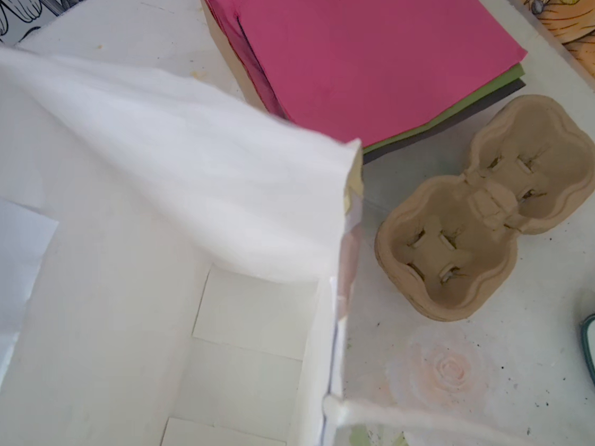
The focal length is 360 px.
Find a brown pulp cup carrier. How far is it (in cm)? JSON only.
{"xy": [448, 235], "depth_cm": 34.2}
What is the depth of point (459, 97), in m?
0.305
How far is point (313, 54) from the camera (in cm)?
33.4
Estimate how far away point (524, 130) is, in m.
0.336
